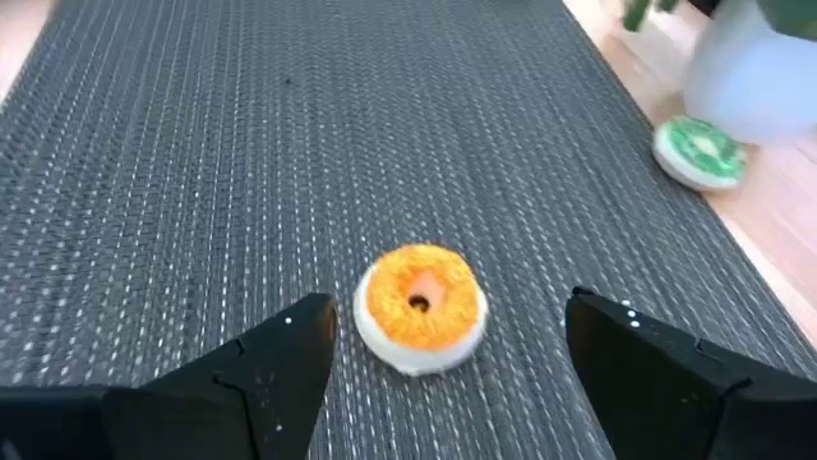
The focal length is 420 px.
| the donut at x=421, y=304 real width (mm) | 46 |
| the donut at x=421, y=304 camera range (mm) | 154 |
